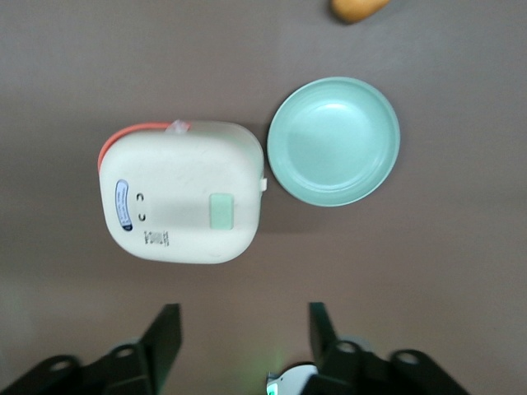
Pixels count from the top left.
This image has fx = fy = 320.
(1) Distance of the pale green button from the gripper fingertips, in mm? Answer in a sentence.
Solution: Measured at the fingertips, my distance to the pale green button is 213 mm.
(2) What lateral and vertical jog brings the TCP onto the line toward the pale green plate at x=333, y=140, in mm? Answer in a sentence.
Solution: The end effector points straight at the pale green plate after shifting 113 mm right and 99 mm up.
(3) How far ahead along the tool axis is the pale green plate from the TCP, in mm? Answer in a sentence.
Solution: The pale green plate lies ahead of the gripper tips, along the gripper axis, by 364 mm.
